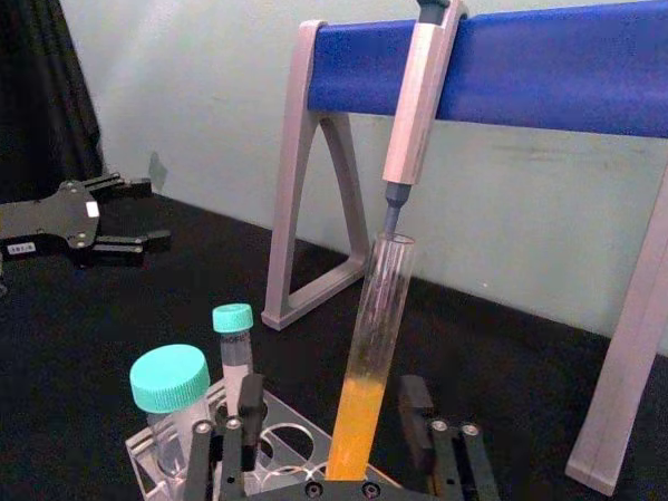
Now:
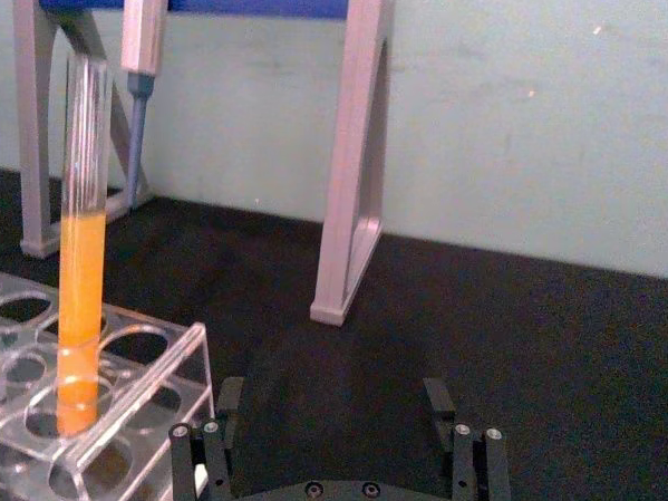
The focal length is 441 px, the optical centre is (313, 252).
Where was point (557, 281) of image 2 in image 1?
out of view
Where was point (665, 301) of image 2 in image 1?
out of view
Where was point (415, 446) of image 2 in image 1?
out of view
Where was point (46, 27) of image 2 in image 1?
[310, 125]
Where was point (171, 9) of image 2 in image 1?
[438, 118]
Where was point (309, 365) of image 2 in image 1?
out of view
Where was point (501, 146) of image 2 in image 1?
out of view
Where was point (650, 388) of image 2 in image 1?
out of view
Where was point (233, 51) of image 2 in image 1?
[481, 133]
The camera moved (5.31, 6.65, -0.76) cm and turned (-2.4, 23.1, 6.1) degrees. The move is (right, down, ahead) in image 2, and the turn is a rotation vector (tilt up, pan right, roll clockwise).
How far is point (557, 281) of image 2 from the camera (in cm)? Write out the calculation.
Same point in image 1: out of view, so can't triangulate
Depth: about 39.6 cm
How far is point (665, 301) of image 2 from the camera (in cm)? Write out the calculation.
Same point in image 1: out of view, so can't triangulate
Depth: about 37.4 cm
